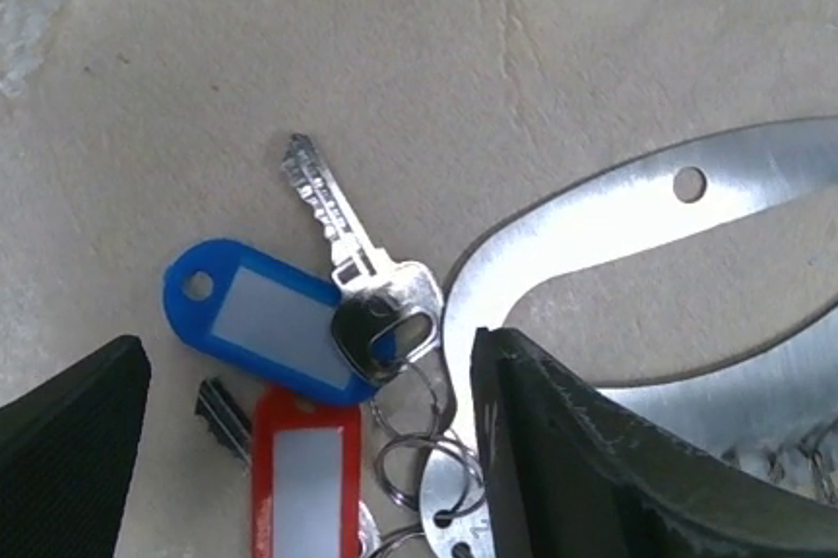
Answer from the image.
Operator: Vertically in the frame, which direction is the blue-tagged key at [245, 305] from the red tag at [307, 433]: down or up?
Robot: Up.
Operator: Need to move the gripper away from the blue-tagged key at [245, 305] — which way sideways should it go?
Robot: Right.
